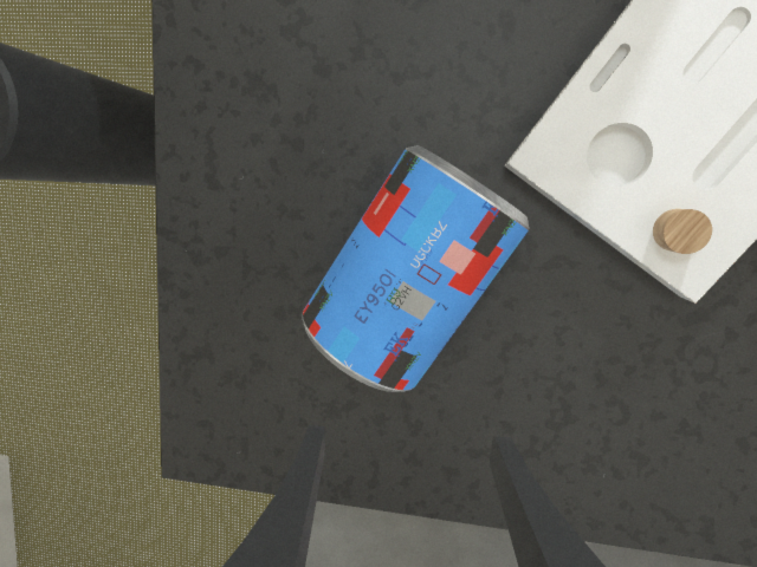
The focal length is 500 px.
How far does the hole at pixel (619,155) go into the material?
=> Approx. 1.0 centimetres.
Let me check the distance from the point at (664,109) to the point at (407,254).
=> Approx. 15.1 centimetres.
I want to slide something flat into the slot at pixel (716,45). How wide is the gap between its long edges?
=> Approx. 1.0 centimetres.
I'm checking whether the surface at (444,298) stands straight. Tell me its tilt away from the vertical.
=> Approx. 58 degrees.
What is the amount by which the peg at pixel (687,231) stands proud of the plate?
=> Approx. 1.4 centimetres.
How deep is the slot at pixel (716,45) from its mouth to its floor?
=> Approx. 0.4 centimetres.
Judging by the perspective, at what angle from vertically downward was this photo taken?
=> Approx. 13 degrees.
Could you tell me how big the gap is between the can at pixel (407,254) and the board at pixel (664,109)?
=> Approx. 1.8 centimetres.
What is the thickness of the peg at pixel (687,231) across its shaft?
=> Approx. 2.2 centimetres.
